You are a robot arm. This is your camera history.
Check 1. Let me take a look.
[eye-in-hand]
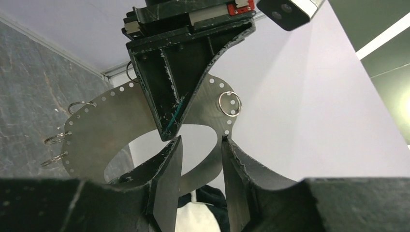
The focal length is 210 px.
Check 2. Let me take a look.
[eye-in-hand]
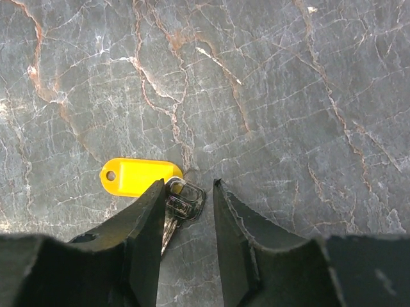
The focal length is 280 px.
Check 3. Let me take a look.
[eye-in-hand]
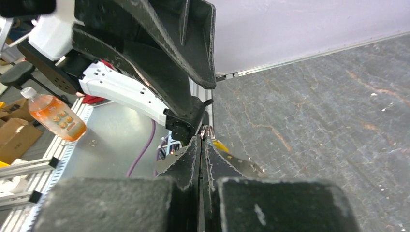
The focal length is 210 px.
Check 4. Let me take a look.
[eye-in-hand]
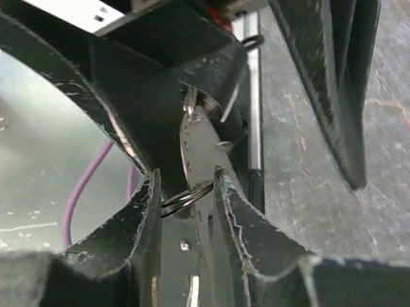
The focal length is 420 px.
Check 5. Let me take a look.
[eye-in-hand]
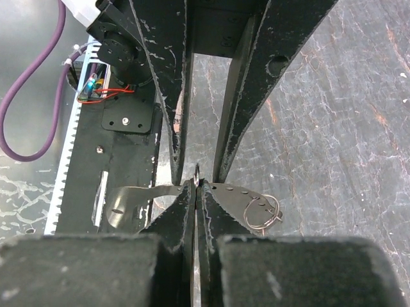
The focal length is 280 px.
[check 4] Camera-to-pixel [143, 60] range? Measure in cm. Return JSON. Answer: {"answer_cm": 19.3}
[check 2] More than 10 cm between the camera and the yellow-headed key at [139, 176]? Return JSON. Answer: {"answer": true}
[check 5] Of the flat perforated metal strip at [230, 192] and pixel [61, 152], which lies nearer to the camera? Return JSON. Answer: {"answer": "flat perforated metal strip at [230, 192]"}
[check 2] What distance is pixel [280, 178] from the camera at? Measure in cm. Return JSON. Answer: {"answer_cm": 15.4}
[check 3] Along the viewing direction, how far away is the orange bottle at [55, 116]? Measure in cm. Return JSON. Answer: {"answer_cm": 60.4}
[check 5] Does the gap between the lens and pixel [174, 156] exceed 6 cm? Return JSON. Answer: {"answer": true}
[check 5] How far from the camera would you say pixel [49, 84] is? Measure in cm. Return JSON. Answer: {"answer_cm": 40.3}
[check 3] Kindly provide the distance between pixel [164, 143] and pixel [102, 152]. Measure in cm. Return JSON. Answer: {"answer_cm": 20.3}
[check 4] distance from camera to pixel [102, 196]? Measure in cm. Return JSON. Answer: {"answer_cm": 48.6}
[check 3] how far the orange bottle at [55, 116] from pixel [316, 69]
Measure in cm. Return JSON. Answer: {"answer_cm": 75.6}
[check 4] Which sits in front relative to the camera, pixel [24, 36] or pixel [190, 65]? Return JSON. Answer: {"answer": "pixel [24, 36]"}
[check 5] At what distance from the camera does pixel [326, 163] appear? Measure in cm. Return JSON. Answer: {"answer_cm": 40.1}
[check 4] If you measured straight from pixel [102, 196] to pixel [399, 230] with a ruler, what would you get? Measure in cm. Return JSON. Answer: {"answer_cm": 31.3}
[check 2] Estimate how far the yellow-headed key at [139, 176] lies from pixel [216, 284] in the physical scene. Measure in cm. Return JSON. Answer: {"answer_cm": 7.4}
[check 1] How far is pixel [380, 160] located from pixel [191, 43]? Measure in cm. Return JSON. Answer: {"answer_cm": 90.0}
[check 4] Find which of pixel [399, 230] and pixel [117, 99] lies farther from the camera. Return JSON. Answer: {"answer": "pixel [399, 230]"}
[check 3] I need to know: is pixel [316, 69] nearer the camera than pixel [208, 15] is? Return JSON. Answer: {"answer": false}
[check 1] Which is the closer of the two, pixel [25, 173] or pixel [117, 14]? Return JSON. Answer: {"answer": "pixel [25, 173]"}
